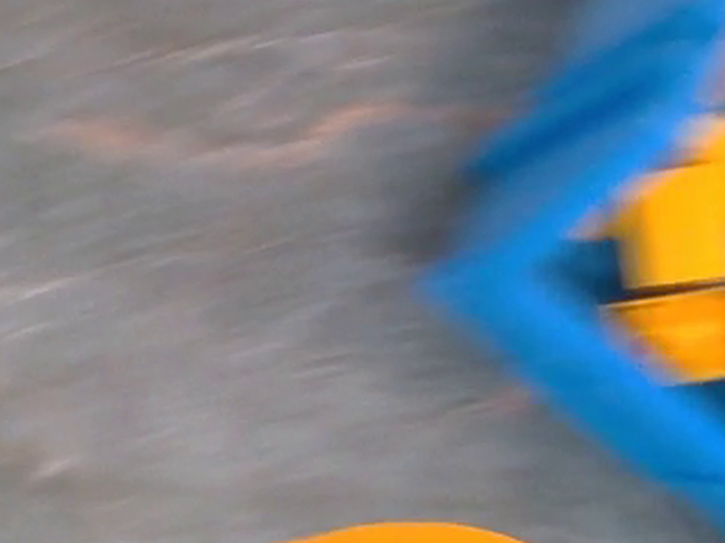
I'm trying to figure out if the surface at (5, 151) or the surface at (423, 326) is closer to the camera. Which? surface at (5, 151)
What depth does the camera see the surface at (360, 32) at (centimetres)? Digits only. 32.1
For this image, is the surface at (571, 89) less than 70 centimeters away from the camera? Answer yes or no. Yes
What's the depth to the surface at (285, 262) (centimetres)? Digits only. 29.3
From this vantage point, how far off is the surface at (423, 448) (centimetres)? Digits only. 30.4
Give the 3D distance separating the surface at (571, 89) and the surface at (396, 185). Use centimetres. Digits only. 6.4
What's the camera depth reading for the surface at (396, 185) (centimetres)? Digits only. 31.7
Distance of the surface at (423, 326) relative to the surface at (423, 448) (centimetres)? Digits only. 4.2
